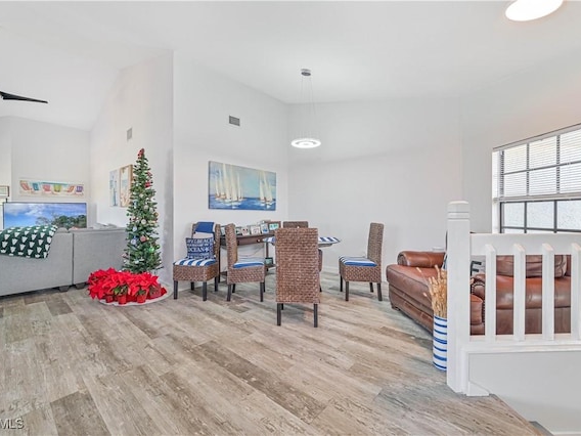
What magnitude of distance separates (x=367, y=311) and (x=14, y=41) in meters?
6.50

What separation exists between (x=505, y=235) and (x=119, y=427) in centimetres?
253

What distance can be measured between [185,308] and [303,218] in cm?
305

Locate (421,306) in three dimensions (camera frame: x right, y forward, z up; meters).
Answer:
(1.23, 2.57, -0.83)

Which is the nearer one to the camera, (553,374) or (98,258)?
(553,374)

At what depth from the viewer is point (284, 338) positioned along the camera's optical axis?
7.96 feet

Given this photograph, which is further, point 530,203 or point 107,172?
point 107,172

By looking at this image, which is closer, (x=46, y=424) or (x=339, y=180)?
(x=46, y=424)

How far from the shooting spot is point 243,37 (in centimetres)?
330

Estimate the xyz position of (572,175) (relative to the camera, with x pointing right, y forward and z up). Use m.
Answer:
(3.02, 3.01, 0.46)

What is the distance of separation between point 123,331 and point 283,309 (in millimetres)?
1656

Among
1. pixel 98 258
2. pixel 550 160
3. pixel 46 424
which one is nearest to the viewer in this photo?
pixel 46 424

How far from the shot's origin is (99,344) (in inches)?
87.8

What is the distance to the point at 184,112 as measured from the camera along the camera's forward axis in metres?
4.03

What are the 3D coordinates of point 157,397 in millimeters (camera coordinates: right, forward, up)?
(-811, 1599, -1088)

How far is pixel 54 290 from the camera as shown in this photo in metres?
3.71

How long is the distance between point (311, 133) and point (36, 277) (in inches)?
194

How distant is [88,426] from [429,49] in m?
4.49

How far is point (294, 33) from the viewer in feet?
10.2

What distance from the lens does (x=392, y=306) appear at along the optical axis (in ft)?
10.6

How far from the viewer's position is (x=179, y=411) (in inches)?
58.7

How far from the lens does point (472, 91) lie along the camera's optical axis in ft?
13.3

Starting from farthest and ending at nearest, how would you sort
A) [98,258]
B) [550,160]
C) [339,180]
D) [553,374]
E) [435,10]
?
[339,180]
[98,258]
[550,160]
[435,10]
[553,374]
